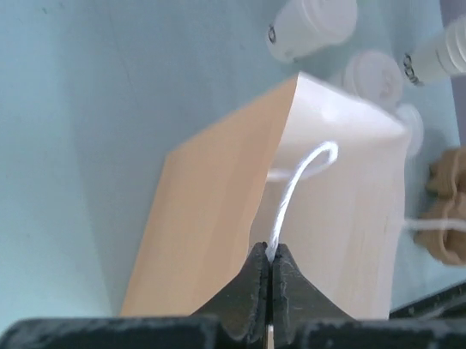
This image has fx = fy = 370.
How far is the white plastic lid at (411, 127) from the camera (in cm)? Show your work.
Physical size ≈ 8.7 cm
Edges: (405, 104), (418, 151)
Size in pixels = √((418 - 405)² + (151 - 104)²) = 49 px
Depth = focal length · physical size / size in pixels = 370 · 8.7 / 49 = 65.7 cm
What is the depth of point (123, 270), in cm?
41.3
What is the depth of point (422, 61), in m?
0.64
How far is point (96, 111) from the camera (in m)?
0.41
